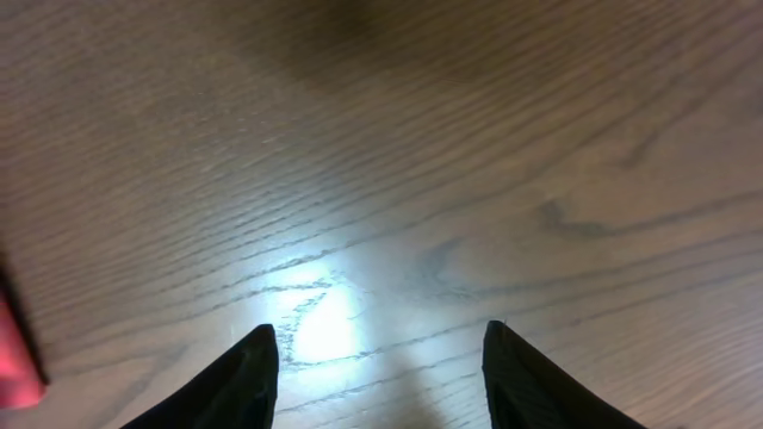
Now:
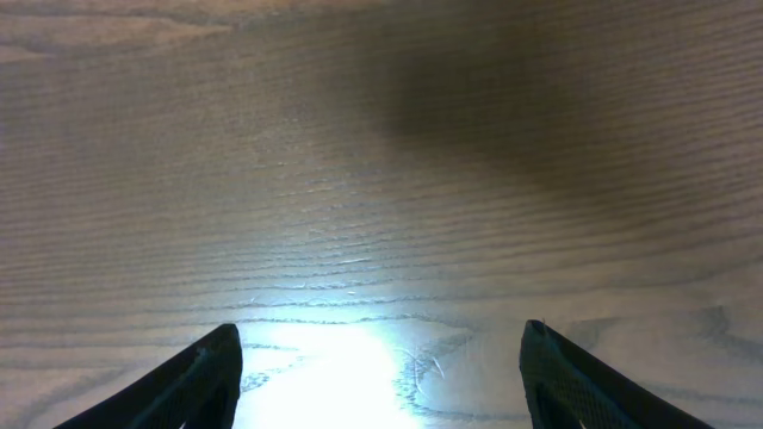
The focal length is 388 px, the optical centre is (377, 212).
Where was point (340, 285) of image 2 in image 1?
[179, 282]
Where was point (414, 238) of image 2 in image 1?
[235, 218]
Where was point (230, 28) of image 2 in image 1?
out of view
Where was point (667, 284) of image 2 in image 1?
[498, 193]
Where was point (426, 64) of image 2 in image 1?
[174, 22]
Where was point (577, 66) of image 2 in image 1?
out of view
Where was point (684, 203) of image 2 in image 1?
[499, 107]
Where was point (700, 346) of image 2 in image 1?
[539, 240]
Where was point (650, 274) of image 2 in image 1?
[480, 188]
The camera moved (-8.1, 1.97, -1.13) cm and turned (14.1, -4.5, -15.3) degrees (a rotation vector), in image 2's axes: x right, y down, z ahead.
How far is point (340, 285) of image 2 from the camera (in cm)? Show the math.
In image 1: (179, 282)
Lens distortion: small
Corrected for the turn = (179, 282) rotated by (-14.1, 4.5, 15.3) degrees = (181, 327)
Disparity in x = 181 - 340 = -159 px
Pixels from centre = 181 - 377 = -196 px
Depth = (focal length × move right - pixels from centre × move ahead) / disparity = (388 × (-8.1) - (-196) × (-1.13)) / (-159) = (-3142.8 - 221.48) / (-159) = -3364.28 / (-159) = 21.2 cm
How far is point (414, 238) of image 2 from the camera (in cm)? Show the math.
In image 1: (235, 218)
Lens distortion: small
Corrected for the turn = (235, 218) rotated by (-14.1, 4.5, 15.3) degrees = (256, 279)
Disparity in x = 256 - 414 = -158 px
Pixels from centre = 256 - 377 = -121 px
Depth = (focal length × move right - pixels from centre × move ahead) / disparity = (388 × (-8.1) - (-121) × (-1.13)) / (-158) = (-3142.8 - 136.73) / (-158) = -3279.53 / (-158) = 20.8 cm
